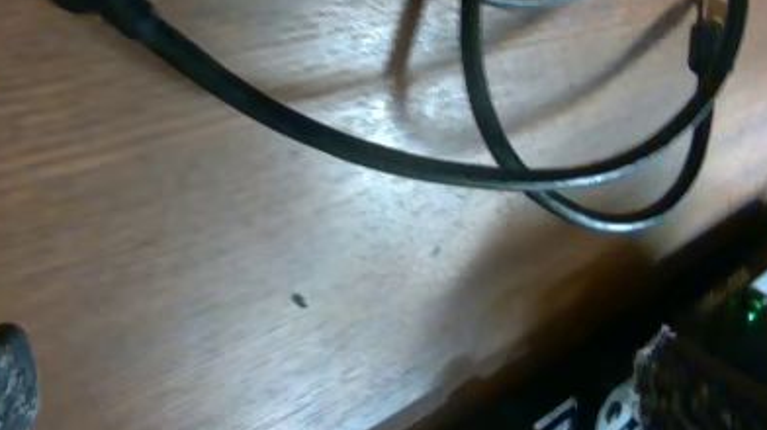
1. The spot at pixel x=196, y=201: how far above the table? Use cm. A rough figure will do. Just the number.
0
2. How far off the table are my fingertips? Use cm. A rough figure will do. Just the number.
6
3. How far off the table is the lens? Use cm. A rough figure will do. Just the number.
12
